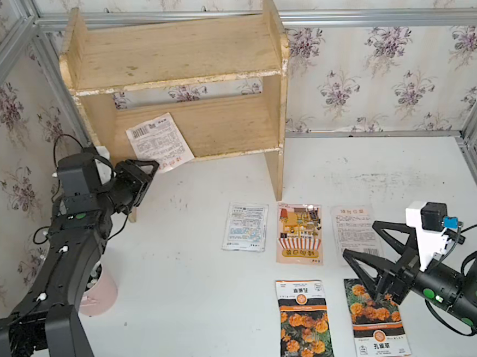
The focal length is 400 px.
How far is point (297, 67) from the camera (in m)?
1.104
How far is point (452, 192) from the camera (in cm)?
110.4
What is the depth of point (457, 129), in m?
1.284
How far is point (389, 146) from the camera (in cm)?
122.5
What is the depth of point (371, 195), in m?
1.090
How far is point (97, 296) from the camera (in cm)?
81.6
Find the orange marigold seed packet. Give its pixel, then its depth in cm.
(305, 332), 84.6 cm
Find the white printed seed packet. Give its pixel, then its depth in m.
(246, 223), 1.022 m
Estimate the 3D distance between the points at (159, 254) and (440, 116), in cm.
92.8
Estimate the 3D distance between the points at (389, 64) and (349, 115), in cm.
20.0
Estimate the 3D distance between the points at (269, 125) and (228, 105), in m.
0.124
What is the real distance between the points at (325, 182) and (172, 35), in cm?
56.6
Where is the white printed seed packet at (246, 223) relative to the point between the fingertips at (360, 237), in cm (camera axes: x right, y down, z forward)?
-19.8, 2.8, 39.1
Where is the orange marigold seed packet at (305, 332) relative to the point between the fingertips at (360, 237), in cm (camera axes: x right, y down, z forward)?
-6.6, 23.7, 21.6
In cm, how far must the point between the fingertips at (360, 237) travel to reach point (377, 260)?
8.0
